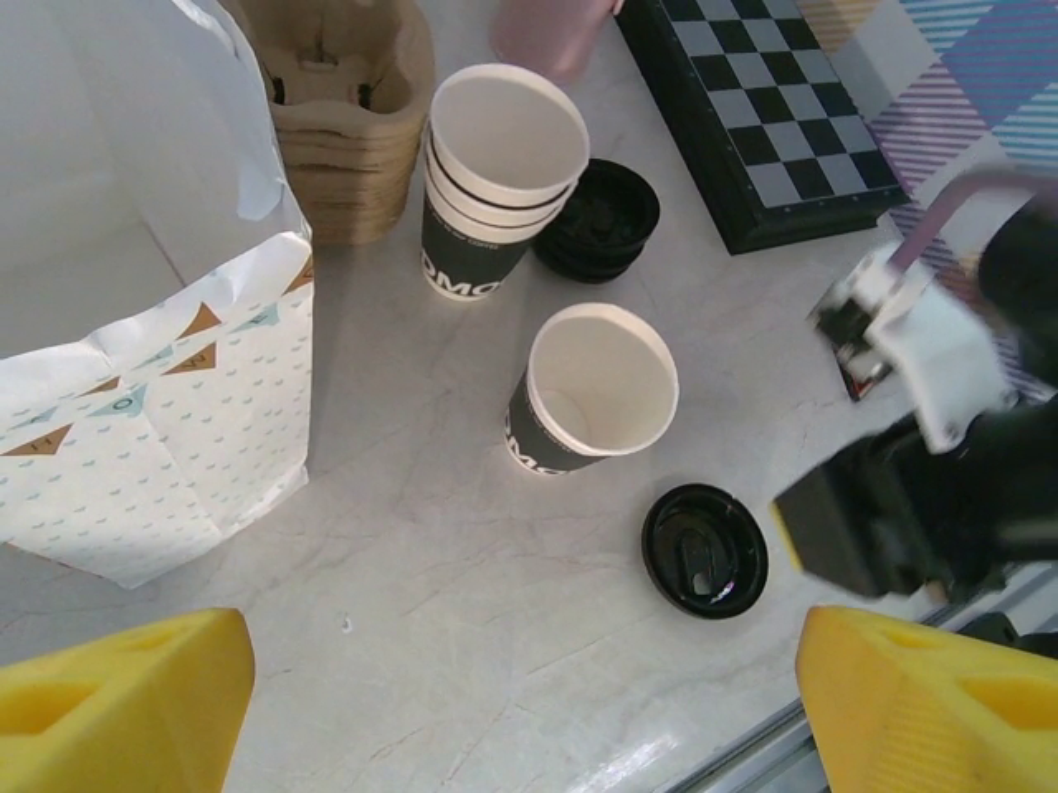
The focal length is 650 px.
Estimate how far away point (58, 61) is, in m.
0.30
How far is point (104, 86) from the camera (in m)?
0.29
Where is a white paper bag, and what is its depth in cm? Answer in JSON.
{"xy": [156, 433], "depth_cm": 20.4}
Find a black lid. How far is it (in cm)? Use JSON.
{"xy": [703, 541], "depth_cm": 44.7}
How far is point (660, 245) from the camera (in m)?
0.54
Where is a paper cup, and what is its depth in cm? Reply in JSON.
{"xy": [513, 144], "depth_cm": 36.7}
